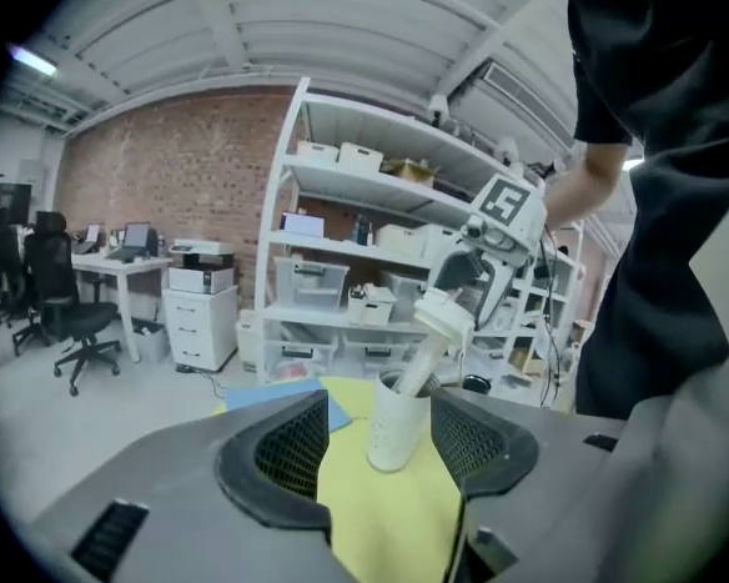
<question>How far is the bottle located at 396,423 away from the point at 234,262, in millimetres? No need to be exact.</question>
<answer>1867</answer>
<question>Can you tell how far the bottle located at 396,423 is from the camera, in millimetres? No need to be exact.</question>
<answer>199</answer>
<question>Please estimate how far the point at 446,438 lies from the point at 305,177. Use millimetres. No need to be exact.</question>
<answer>1404</answer>
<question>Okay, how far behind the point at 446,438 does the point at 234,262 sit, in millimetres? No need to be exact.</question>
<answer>1471</answer>
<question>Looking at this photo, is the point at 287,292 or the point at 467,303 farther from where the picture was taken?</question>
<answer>point at 467,303</answer>
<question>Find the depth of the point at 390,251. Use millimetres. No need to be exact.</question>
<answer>1089</answer>
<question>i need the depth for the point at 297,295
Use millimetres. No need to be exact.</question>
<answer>1107</answer>
